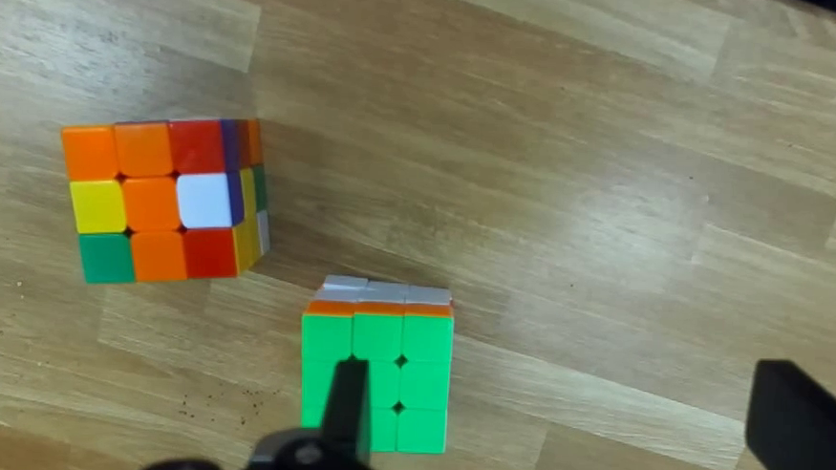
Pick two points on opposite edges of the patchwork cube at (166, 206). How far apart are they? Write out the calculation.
Real size: about 5.6 cm
Edges: (162, 121), (171, 280)
Apparent size = sqrt((171 - 162)^2 + (280 - 121)^2) = 159 px
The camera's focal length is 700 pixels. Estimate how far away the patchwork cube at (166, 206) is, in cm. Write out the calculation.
Distance = focal length * real size / apparent size = 700 * 5.6 / 159 = 24.7 cm
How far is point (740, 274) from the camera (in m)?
0.32
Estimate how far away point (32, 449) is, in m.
0.34
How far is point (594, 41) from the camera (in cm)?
28.6
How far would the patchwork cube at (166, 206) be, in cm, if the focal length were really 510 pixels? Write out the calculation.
Distance = focal length * real size / apparent size = 510 * 5.6 / 159 = 18.0 cm
